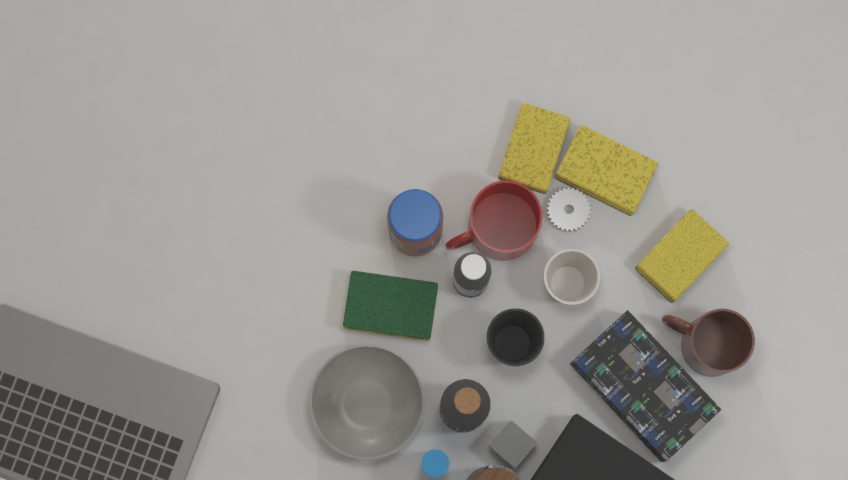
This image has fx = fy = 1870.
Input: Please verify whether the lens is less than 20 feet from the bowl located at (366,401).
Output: yes
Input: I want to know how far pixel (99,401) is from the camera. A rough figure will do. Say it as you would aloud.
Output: eight feet
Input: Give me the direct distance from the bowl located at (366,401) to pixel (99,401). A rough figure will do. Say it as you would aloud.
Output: one foot
